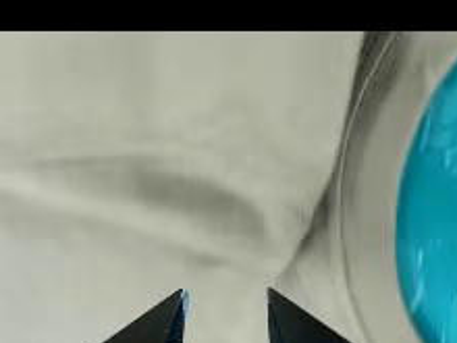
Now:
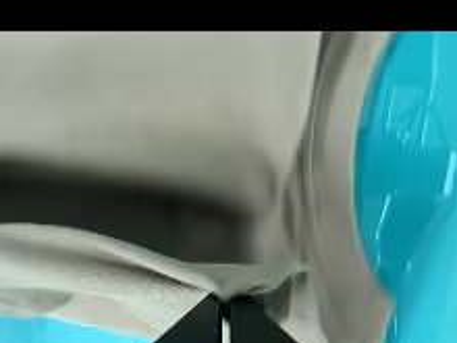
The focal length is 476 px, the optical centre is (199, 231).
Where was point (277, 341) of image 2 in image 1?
on the gripper
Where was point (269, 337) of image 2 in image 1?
on the gripper
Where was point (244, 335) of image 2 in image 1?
on the gripper
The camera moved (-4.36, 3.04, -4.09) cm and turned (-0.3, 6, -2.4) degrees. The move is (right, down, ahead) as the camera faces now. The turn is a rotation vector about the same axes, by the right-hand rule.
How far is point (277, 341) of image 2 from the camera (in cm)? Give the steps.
Match in image 1: it moves with the camera, so can't triangulate
Depth by eye ≈ 12.3 cm
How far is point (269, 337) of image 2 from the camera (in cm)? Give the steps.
Match in image 1: it moves with the camera, so can't triangulate
Depth by eye ≈ 12.6 cm
